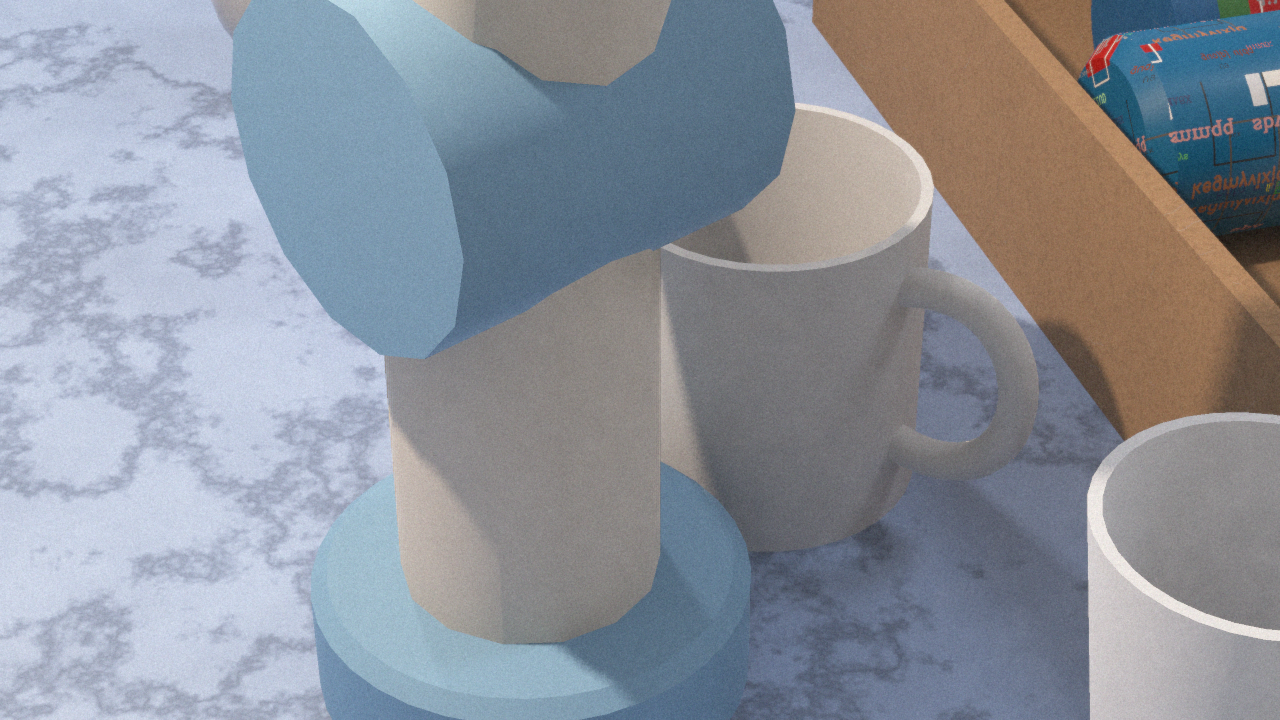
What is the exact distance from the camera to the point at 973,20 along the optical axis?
2.356 feet

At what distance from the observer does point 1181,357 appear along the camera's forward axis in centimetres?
62.1

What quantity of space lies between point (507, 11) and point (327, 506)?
8.90 inches

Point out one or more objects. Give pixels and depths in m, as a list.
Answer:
- mug (823, 343): 0.591 m

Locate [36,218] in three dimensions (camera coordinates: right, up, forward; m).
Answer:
(-0.188, 0.044, 0.760)

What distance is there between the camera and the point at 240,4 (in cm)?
79.6

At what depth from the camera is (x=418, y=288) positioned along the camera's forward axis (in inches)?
18.58

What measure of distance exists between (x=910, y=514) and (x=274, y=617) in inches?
6.56

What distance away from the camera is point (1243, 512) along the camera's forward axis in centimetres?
52.0

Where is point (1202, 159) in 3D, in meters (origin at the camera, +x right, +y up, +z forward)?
(0.161, 0.057, 0.698)

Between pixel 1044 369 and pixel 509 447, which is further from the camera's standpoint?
pixel 1044 369

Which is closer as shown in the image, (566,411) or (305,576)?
(566,411)

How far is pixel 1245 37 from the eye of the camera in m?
0.71

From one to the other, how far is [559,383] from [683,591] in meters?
0.08

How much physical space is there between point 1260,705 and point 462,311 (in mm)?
170

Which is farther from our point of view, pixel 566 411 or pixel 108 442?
pixel 108 442

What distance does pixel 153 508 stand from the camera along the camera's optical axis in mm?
643

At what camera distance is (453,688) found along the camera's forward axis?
53.5 centimetres
